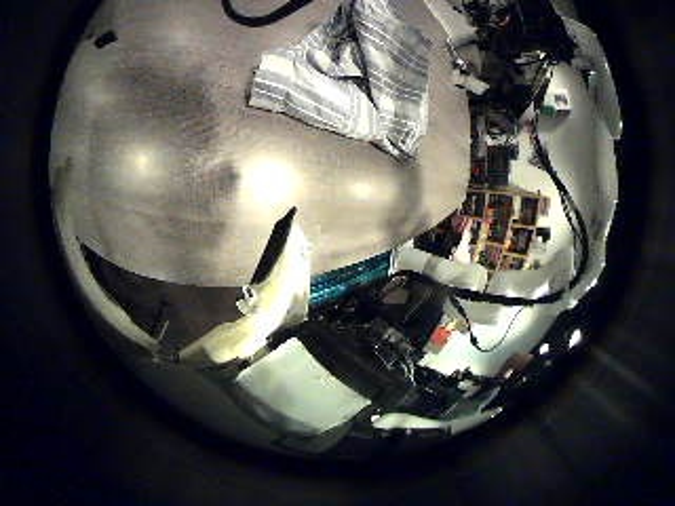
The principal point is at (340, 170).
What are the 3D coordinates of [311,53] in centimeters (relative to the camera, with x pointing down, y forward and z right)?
(-14.1, 16.3, -3.5)

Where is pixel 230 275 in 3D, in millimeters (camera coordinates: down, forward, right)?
(146, 167, -152)

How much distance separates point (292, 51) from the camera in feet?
0.480

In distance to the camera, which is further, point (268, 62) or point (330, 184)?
point (330, 184)

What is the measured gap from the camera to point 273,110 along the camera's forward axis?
7.45 inches

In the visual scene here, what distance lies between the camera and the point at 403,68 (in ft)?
0.769

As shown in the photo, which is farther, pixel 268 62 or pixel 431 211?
pixel 431 211

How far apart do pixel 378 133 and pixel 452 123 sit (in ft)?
1.823

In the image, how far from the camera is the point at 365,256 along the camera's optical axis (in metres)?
0.316

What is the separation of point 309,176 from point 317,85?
12.6 cm

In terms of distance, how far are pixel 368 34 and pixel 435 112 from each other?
428mm

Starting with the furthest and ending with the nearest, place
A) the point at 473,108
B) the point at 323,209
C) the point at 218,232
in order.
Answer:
1. the point at 473,108
2. the point at 323,209
3. the point at 218,232

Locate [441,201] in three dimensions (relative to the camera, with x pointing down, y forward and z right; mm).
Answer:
(118, 543, 391)

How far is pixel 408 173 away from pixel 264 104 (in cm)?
35.2

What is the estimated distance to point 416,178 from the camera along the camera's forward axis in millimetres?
413

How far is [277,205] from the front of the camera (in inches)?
8.18

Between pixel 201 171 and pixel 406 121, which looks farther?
pixel 406 121

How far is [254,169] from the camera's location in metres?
0.188

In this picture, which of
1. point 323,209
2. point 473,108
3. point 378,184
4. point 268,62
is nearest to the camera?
point 268,62

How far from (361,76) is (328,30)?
104 mm

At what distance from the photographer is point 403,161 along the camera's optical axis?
1.232 ft

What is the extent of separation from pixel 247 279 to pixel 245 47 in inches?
12.99

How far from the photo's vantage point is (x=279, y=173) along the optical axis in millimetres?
208
